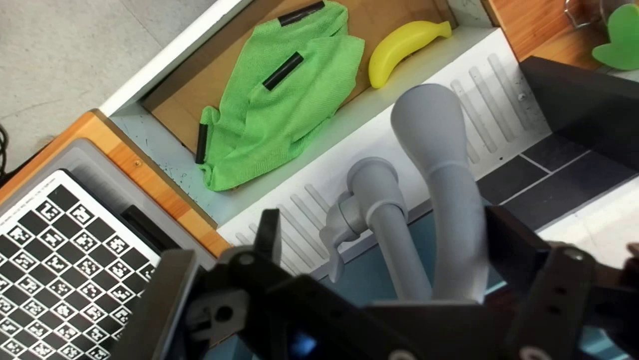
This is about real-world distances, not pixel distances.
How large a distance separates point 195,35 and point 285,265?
0.816 ft

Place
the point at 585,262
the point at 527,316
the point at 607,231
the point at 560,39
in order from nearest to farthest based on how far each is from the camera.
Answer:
the point at 527,316, the point at 585,262, the point at 607,231, the point at 560,39

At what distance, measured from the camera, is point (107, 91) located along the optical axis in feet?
2.889

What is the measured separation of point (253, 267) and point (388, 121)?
0.260m

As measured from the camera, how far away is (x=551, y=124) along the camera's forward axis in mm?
341

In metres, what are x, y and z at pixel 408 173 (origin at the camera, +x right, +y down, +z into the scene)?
(0.088, -0.007, 0.363)

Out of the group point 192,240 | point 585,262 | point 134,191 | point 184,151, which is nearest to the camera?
point 585,262

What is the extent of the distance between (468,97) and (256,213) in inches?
9.13

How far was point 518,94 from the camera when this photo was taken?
0.335 metres

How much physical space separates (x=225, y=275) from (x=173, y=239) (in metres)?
0.283

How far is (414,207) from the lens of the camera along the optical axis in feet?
1.226

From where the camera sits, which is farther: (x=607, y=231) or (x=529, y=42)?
(x=529, y=42)

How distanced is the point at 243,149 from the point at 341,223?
16.5cm

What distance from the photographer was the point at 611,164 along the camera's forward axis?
0.925ft

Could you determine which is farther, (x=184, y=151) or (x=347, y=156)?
(x=184, y=151)

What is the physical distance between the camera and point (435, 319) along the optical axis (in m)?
0.090

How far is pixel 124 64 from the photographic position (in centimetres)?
85.6

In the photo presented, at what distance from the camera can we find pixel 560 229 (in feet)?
0.908

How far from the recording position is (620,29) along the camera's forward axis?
26.7 centimetres

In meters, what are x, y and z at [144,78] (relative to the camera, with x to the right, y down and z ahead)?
(-0.160, -0.093, 0.334)

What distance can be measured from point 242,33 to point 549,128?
32.0cm

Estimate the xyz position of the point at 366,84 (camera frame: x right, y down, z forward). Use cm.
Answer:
(5.4, -11.1, 42.3)
